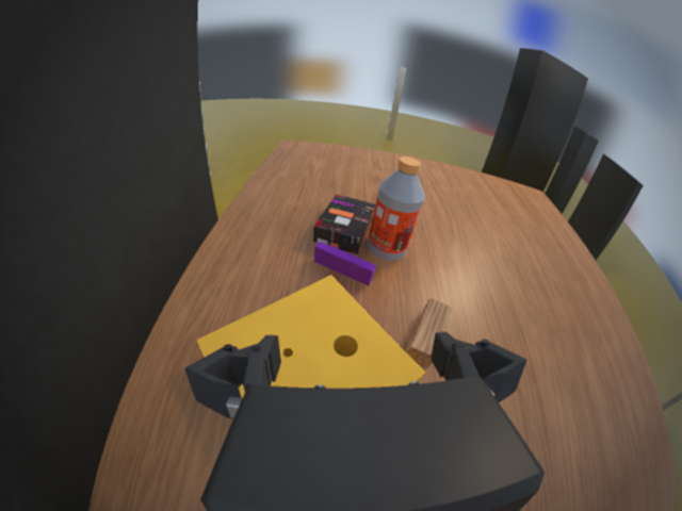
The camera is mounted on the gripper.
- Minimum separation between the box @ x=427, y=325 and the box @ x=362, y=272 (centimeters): 8.6
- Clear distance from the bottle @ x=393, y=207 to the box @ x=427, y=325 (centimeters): 10.1
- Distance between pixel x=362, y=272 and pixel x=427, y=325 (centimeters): 11.7
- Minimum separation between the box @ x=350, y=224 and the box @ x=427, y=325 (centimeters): 13.6
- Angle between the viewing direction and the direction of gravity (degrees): 47
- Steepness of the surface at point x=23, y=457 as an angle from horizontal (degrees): 90
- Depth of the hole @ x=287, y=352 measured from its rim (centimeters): 1.5
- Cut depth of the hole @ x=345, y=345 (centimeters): 3.8
